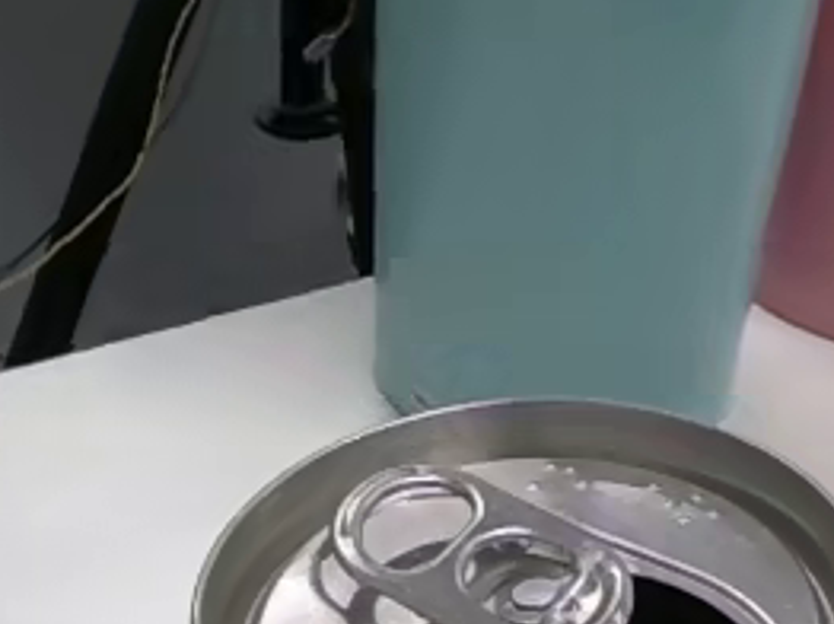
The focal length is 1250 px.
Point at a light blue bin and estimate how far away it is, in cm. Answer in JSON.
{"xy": [593, 62], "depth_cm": 37.3}
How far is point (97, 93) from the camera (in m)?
2.705
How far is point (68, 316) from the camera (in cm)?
89.4
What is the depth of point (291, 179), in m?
2.506
